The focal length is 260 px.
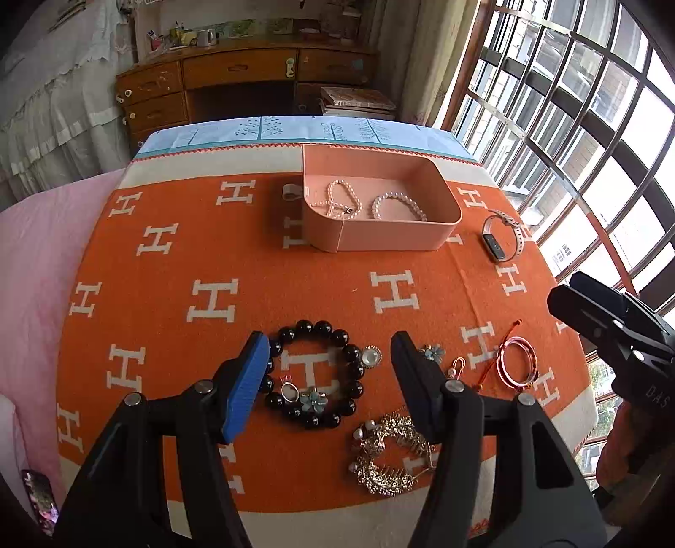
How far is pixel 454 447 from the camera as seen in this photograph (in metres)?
0.048

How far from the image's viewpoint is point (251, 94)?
100.4 cm

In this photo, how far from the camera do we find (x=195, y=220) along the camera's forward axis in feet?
0.893

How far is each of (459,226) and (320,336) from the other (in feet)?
0.778

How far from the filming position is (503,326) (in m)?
0.239

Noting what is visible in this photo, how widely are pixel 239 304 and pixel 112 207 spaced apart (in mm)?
268

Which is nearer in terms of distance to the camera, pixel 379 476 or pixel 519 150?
pixel 379 476

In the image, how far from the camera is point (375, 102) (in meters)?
0.808

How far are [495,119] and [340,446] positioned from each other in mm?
970

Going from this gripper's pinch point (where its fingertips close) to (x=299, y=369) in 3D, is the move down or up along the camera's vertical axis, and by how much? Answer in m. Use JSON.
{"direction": "down", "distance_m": 0.051}

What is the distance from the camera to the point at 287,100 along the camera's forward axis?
3.509 feet

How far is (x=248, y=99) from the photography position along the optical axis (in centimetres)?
103.5

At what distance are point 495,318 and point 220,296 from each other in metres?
0.289

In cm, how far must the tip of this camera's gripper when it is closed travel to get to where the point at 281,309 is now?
10.6

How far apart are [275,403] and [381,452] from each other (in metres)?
0.091

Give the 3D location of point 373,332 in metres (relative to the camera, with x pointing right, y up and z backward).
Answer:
(0.038, -0.060, -0.223)

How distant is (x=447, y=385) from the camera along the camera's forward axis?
73mm

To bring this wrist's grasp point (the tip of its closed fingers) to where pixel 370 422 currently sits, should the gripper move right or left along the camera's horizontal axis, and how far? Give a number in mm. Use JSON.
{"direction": "right", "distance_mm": 32}

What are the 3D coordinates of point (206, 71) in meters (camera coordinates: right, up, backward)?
(-0.528, 0.821, -0.774)

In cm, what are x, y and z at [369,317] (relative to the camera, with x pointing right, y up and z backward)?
(3.5, -4.8, -23.1)

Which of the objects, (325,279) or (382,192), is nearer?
(325,279)

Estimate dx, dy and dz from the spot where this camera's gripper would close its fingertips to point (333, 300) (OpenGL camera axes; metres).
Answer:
(0.003, 0.002, -0.107)

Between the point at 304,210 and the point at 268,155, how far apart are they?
16.8 centimetres

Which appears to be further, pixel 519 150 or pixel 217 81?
pixel 217 81

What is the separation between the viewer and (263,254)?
0.256m

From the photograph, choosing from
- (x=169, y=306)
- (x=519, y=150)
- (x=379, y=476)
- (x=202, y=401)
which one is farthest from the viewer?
(x=519, y=150)

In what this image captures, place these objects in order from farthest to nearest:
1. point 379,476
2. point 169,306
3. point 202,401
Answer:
point 169,306, point 379,476, point 202,401
